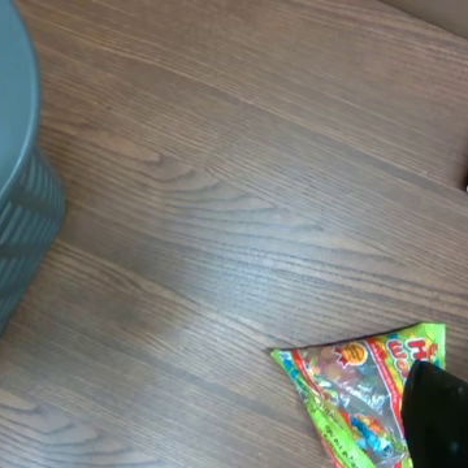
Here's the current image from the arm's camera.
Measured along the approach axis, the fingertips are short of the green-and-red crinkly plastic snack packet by 0.25 metres.
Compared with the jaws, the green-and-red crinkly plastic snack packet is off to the right.
